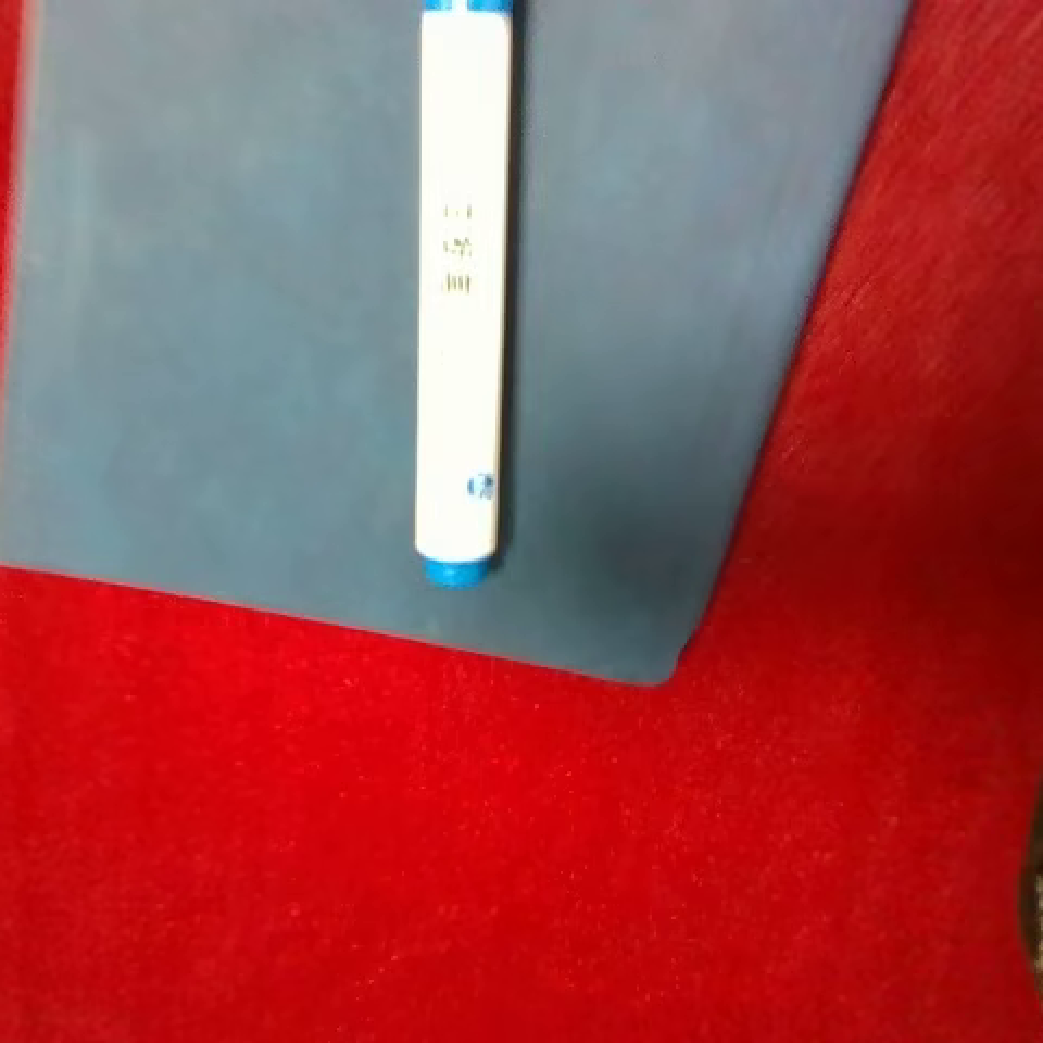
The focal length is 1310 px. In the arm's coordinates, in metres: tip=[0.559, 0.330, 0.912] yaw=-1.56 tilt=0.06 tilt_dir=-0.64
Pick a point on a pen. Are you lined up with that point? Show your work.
Pen: pixel (466, 303)
Where the gripper would land: (405, 417)
Offset right in the picture ≈ 0.011 m
Offset up in the picture ≈ 0.025 m
Picture right, in the arm's axes = (cos(yaw), sin(yaw)) = (cos(-1.56), sin(-1.56)) = (0.011, -1.000)
Picture up, in the arm's axes = (-sin(yaw), cos(yaw)) = (1.000, 0.011)
Move = offset right * picture right + offset up * picture up = 0.011 * (0.011, -1.000) + 0.025 * (1.000, 0.011) = (0.025, -0.011) m
New position = tip + move = (0.559, 0.330) + (0.025, -0.011) = (0.584, 0.319) m
Distance to move = sqrt(0.025^2 + (-0.011)^2) = 0.027 m
Lined up (within 0.02 m)? 0.027 >= 0.02, so no
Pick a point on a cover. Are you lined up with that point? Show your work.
Cover: pixel (192, 324)
Where the gripper would land: (405, 417)
Offset right in the picture ≈ -0.041 m
Offset up in the picture ≈ 0.019 m
Picture right, in the arm's axes = (cos(yaw), sin(yaw)) = (cos(-1.56), sin(-1.56)) = (0.011, -1.000)
Picture up, in the arm's axes = (-sin(yaw), cos(yaw)) = (1.000, 0.011)
Move = offset right * picture right + offset up * picture up = -0.041 * (0.011, -1.000) + 0.019 * (1.000, 0.011) = (0.019, 0.041) m
New position = tip + move = (0.559, 0.330) + (0.019, 0.041) = (0.578, 0.371) m
Distance to move = sqrt(0.019^2 + 0.041^2) = 0.045 m
Lined up (within 0.02 m)? 0.045 >= 0.02, so no
